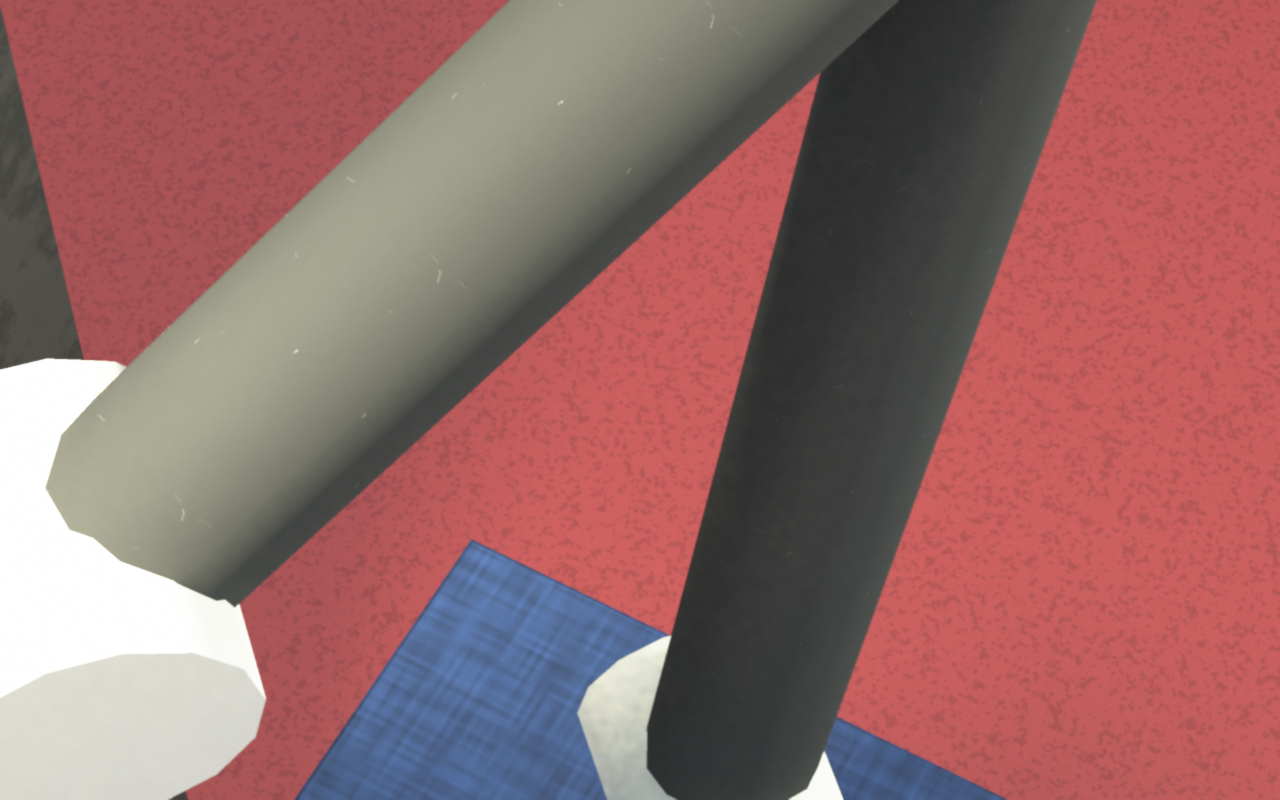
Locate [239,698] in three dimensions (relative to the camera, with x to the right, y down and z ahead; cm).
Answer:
(-9.1, 6.8, 70.3)

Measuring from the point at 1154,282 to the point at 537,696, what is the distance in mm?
1345

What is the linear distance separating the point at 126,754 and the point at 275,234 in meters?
0.126

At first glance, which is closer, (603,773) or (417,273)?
(417,273)

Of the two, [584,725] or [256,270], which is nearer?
[256,270]

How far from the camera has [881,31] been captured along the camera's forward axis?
2.322ft

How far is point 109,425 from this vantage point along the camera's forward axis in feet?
2.259

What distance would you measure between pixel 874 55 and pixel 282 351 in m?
0.155

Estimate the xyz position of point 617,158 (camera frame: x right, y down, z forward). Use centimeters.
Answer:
(-0.5, -5.1, 65.2)

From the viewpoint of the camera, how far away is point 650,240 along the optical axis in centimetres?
248.0

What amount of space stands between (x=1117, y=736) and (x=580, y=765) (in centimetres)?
110.7

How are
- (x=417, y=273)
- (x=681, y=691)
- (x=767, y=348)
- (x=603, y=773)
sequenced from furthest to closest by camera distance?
(x=603, y=773) > (x=681, y=691) > (x=767, y=348) > (x=417, y=273)

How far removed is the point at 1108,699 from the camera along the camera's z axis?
2254 mm

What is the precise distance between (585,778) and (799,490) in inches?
14.89

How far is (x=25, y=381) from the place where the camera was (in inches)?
27.95

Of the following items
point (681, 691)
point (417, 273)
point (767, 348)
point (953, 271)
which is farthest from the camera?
point (681, 691)

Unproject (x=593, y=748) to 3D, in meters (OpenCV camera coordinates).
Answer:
(-0.016, 0.117, 1.038)

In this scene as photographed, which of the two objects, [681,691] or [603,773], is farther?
[603,773]

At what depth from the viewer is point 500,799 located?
3.906ft

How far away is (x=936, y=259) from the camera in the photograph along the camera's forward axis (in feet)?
2.492

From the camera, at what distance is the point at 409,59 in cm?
258.1

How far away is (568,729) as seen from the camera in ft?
3.963

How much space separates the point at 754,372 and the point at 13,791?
0.236 metres
